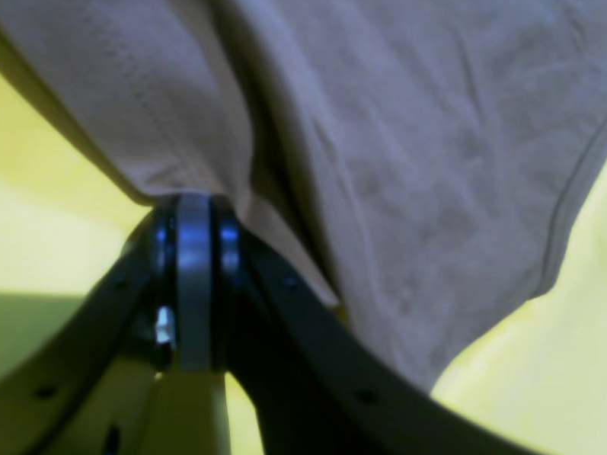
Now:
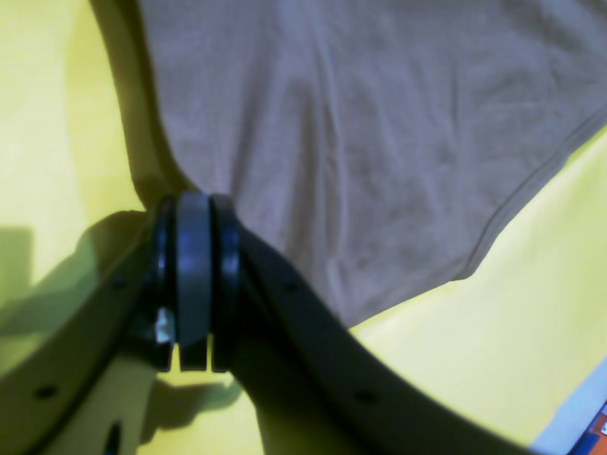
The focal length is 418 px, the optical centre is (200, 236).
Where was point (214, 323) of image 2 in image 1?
on the gripper
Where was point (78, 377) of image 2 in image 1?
on the gripper
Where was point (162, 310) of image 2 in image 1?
on the gripper
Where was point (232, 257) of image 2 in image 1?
on the gripper
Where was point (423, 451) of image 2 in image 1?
on the gripper
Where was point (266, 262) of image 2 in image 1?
on the gripper
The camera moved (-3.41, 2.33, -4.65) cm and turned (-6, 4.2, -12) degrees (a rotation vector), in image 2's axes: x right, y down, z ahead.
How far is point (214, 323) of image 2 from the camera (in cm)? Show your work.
Same point in image 1: it moves with the camera, so can't triangulate
Depth ≈ 9.6 cm
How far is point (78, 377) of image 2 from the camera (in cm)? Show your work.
Same point in image 1: it moves with the camera, so can't triangulate
Depth ≈ 6.1 cm
